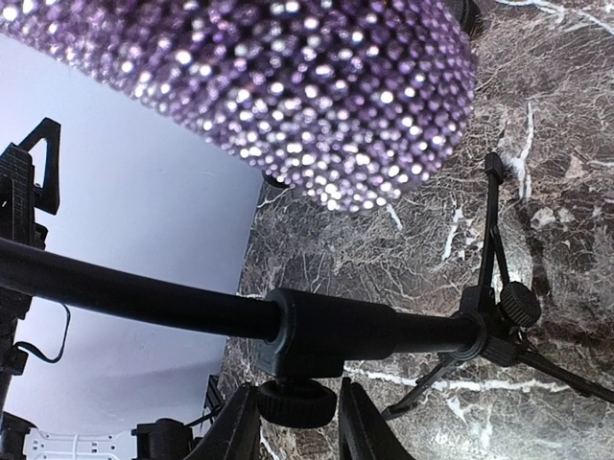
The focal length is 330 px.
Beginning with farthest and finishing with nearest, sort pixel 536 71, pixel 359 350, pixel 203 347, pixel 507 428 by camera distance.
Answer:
pixel 203 347 → pixel 536 71 → pixel 507 428 → pixel 359 350

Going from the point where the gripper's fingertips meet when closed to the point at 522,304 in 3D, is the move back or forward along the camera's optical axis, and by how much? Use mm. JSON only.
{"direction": "forward", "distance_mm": 18}

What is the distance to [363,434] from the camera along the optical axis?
0.216 ft

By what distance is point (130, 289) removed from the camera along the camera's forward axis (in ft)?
0.209

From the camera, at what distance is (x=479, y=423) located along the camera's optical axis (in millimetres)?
157

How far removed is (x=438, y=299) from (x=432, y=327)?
0.402 ft

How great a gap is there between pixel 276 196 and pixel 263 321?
0.451m

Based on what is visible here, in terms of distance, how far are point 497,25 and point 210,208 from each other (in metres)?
0.538

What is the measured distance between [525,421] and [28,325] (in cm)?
68.6

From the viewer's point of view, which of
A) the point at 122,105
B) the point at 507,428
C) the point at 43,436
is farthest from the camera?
the point at 122,105

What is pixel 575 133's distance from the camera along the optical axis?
0.470 feet

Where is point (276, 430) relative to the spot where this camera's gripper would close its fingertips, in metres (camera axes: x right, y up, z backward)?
(-0.026, -0.191, -0.256)

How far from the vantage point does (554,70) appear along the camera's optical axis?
157mm

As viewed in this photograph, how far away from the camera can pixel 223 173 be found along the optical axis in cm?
61.6

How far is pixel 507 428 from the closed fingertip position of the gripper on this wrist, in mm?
143

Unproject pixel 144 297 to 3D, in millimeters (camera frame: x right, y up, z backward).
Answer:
(-33, -14, -65)

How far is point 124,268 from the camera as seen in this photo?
53.3cm

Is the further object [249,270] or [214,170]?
[214,170]

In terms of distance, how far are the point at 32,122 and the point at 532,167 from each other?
2.308 feet

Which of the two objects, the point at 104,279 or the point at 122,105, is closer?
the point at 104,279

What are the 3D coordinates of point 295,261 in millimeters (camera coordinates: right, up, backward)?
(-3, -38, -413)

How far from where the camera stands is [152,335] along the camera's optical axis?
1.821ft

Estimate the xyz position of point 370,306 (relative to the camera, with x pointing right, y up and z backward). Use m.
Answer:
(0.021, -0.022, -0.093)

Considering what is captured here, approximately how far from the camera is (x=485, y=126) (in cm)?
20.7

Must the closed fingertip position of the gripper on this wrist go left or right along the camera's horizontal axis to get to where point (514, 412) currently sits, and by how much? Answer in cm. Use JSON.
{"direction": "right", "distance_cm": 12.3}

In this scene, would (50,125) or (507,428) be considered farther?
(50,125)

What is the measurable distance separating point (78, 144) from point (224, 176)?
28.9cm
